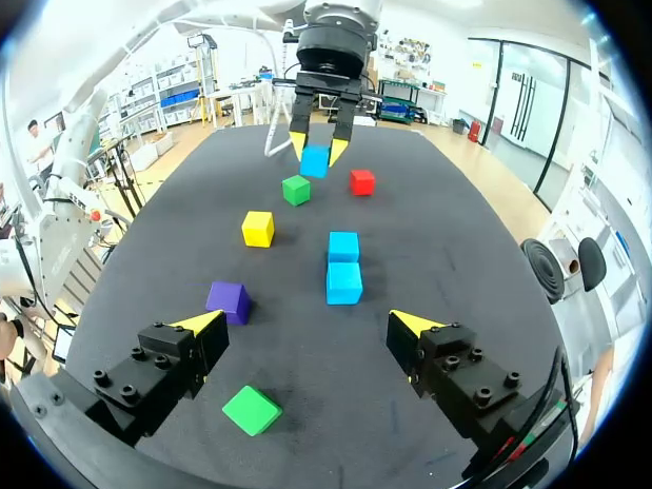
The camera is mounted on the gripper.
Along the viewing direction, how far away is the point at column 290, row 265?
0.245 m or so.
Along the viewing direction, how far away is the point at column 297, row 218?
0.300 m or so.
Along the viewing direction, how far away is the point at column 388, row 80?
3.083 m or so.
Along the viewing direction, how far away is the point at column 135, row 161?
1.885 m or so.
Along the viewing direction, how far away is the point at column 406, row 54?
2.934 m or so.
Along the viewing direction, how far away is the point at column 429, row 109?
3.689 m or so.
